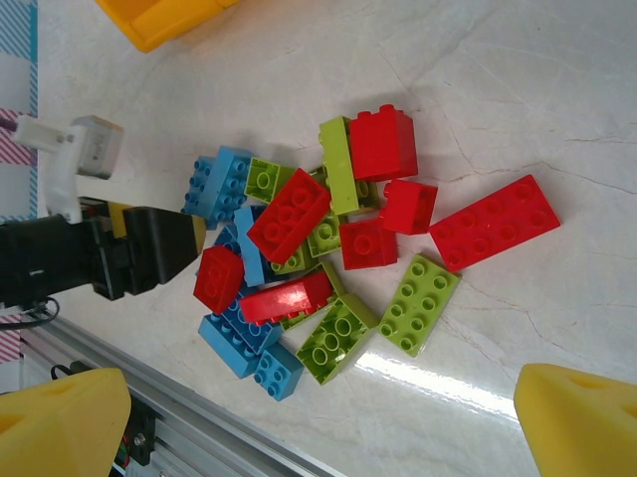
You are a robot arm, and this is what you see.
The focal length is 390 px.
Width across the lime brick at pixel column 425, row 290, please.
3.1 centimeters
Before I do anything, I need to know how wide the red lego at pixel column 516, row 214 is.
3.0 centimeters
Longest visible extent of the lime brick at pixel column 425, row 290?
6.2 centimeters
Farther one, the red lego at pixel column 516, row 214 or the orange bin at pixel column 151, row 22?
the orange bin
